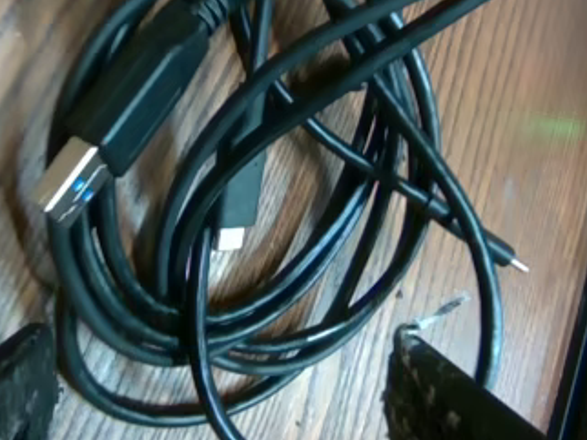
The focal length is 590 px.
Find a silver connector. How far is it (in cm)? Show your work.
Location: (75, 176)
Opposite edges: (45, 212), (97, 149)
Apparent size = sqrt((97 - 45)^2 + (212 - 149)^2) = 82 px
Actual size: about 1.5 cm
Distance = focal length * actual size / apparent size = 590 * 1.5 / 82 = 10.8 cm
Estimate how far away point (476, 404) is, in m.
0.068
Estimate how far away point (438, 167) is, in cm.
17.1
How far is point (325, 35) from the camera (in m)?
0.130
